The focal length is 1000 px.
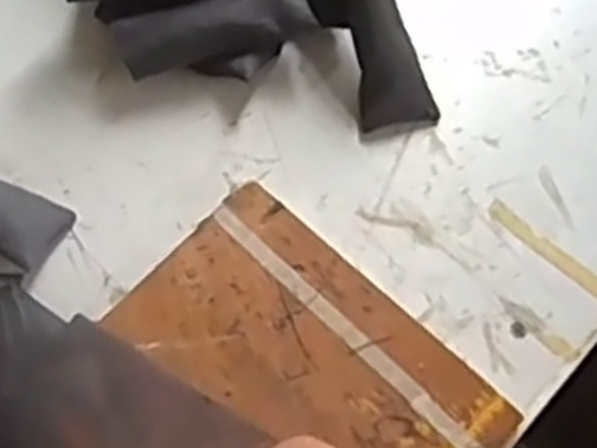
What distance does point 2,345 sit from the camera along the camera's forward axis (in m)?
0.46

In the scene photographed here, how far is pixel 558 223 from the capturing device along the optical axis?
536 millimetres

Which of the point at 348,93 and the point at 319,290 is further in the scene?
the point at 348,93

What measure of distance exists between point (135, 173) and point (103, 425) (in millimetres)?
141

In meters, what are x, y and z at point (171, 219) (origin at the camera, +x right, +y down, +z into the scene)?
(-0.066, -0.002, 0.522)

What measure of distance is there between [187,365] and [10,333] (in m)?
0.09

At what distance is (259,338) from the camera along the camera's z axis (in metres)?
0.49

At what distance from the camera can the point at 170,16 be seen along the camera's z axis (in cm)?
52.4

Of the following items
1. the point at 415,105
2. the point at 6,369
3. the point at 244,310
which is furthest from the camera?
the point at 415,105

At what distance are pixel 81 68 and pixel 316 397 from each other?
0.737 ft

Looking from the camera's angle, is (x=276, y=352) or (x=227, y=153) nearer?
(x=276, y=352)

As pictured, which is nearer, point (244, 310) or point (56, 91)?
point (244, 310)

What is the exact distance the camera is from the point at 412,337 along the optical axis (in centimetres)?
49.6

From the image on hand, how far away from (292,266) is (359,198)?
57mm

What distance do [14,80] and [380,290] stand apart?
0.23 metres

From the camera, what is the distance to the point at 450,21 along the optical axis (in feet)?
1.88

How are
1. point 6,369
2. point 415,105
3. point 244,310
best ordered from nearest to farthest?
point 6,369, point 244,310, point 415,105

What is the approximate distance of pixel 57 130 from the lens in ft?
1.78

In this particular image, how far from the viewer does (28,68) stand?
556mm

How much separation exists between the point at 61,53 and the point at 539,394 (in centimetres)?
31.3

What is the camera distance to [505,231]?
532mm

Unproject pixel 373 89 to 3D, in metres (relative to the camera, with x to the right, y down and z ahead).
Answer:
(0.041, -0.073, 0.545)

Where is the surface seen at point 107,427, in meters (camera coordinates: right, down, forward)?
(-0.085, 0.091, 0.450)
